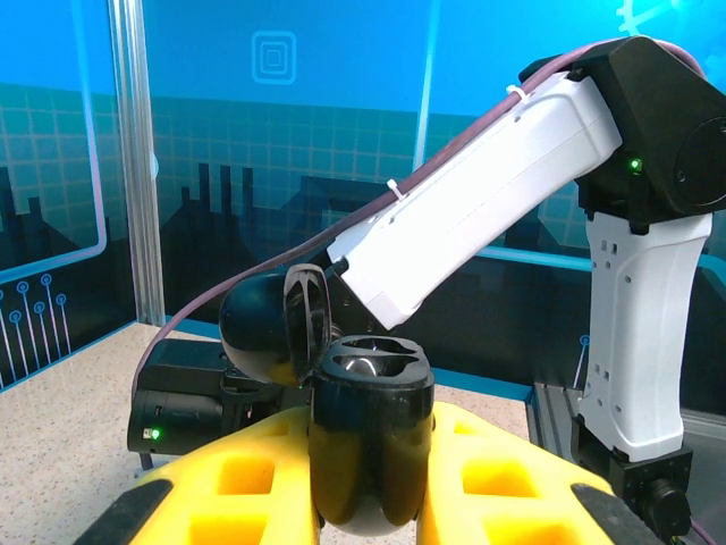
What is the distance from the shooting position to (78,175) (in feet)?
2.289

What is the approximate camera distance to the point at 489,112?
27.1cm

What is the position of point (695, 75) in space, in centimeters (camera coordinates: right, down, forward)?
(18.1, -10.7, 23.8)

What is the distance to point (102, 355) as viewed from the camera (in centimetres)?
70.9

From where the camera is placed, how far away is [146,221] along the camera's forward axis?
2.672ft

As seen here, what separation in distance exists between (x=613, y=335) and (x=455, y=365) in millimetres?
439

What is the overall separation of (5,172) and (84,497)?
44.2 cm

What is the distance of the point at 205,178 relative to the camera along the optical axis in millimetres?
780

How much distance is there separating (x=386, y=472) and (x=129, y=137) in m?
0.855

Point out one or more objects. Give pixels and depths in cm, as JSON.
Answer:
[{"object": "black charging case", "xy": [369, 419], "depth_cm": 6.4}]

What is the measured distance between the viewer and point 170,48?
0.728 meters

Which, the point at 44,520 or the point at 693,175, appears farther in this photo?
the point at 44,520

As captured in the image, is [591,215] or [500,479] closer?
[500,479]

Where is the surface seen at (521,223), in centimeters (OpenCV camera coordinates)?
(23.6, -7.3, 65.7)

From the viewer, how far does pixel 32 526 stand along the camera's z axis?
0.412m

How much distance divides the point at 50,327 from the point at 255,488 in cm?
78.1

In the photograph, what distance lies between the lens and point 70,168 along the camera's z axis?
683mm

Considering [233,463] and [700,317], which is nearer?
[233,463]
